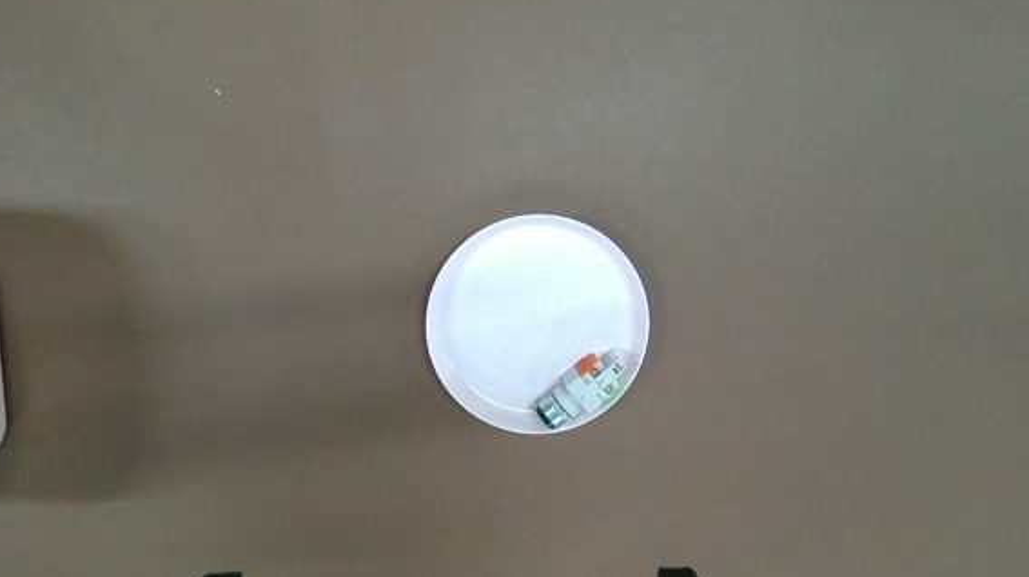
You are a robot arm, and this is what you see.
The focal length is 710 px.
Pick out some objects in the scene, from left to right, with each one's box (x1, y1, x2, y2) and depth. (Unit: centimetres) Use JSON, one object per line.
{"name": "white round plate", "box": [426, 214, 650, 434], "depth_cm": 59.3}
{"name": "small white bottle", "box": [535, 348, 628, 430], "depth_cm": 57.1}

